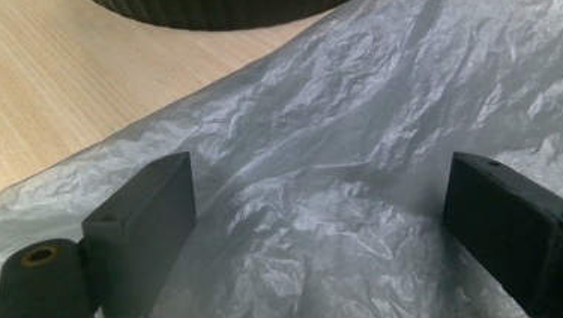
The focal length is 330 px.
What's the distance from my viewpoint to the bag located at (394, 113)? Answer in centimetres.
Maybe 12.1 centimetres.

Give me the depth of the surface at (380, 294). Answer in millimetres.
The camera is 81 millimetres from the surface at (380, 294).

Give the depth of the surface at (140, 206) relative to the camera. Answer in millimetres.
Approximately 66 millimetres.

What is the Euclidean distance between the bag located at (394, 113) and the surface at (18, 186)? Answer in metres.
The distance is about 0.134 metres.

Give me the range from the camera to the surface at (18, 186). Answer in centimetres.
Roughly 11.2 centimetres.

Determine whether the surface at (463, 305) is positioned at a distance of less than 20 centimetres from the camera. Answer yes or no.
yes

